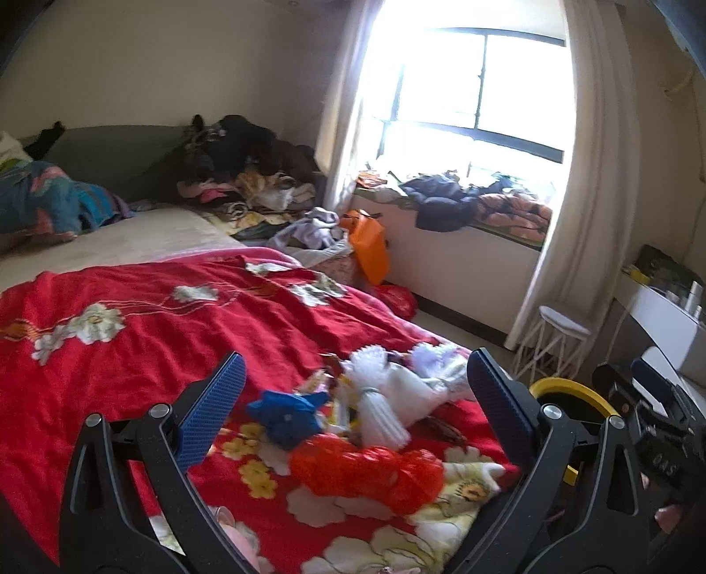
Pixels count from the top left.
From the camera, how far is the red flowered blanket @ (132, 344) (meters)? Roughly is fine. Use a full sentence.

The distance from the camera to the red flowered blanket @ (132, 344) is 0.31 m.

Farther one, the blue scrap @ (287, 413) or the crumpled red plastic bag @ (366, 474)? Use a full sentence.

Of the blue scrap @ (287, 413) and the crumpled red plastic bag @ (366, 474), the more remote from the camera is the blue scrap.

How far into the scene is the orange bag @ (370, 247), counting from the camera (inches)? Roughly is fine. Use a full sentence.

Measured from the camera, the orange bag @ (370, 247) is 65 in away.

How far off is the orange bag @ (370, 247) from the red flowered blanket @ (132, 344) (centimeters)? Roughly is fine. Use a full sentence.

The straight-line distance between the red flowered blanket @ (132, 344) and the orange bag @ (370, 247) is 146 cm.

